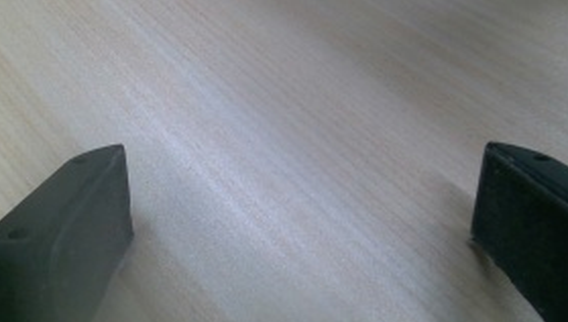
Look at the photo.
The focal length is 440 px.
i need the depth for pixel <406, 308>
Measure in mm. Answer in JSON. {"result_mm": 97}
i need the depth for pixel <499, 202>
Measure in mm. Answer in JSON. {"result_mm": 83}
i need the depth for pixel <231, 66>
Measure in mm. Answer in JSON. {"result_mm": 124}
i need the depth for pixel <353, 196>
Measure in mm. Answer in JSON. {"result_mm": 108}
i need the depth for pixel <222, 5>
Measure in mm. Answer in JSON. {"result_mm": 135}
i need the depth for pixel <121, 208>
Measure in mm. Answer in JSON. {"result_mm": 85}
